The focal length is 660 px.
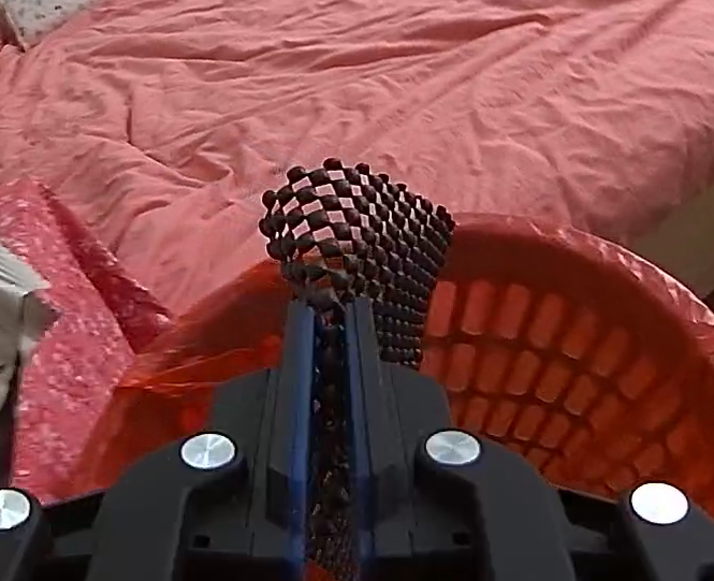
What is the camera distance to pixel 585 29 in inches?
31.20

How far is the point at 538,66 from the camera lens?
77.2 centimetres

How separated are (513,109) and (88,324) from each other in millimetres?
527

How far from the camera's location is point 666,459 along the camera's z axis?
0.833 feet

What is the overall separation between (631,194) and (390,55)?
0.483 metres

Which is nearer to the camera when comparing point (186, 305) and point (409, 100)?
point (186, 305)

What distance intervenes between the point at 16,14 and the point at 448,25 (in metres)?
1.375

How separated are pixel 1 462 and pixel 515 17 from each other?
3.065ft

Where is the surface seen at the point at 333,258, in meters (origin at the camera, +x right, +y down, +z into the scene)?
(-0.005, -0.006, 0.127)

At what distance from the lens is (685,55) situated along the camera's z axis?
0.692 meters

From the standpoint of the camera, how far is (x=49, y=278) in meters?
0.390

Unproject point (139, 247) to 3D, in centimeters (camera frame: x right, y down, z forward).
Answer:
(-25.3, -4.5, 74.3)

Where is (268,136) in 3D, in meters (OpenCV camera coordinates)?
(-0.119, -0.206, 0.872)

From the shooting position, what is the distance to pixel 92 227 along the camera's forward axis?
2.671 feet

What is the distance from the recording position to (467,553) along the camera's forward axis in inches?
2.92

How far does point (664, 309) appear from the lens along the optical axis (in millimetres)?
221

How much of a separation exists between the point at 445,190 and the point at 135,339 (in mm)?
336

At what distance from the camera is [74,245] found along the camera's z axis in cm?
49.1

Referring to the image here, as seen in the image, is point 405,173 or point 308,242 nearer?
point 308,242

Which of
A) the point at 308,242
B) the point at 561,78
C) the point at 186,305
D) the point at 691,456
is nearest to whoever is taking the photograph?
the point at 308,242

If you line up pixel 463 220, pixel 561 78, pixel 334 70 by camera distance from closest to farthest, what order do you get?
pixel 463 220 → pixel 561 78 → pixel 334 70

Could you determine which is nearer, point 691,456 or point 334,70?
point 691,456

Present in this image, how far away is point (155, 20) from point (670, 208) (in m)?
1.279
